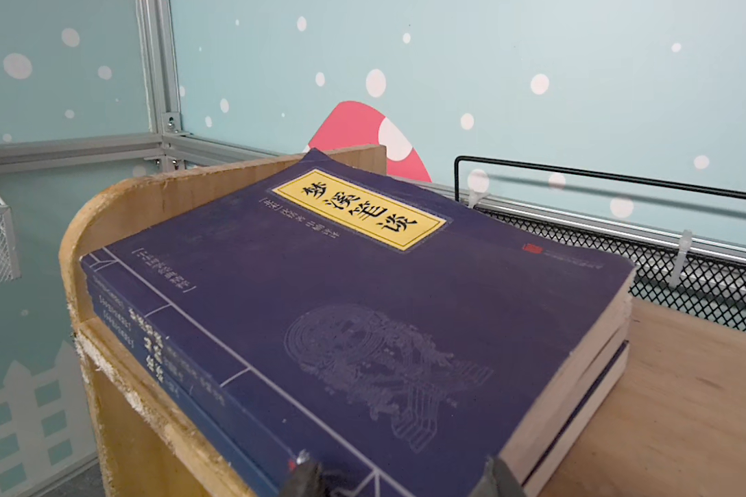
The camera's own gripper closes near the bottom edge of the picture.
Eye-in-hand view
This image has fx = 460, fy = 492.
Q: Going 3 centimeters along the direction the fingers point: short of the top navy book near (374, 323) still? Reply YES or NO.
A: YES
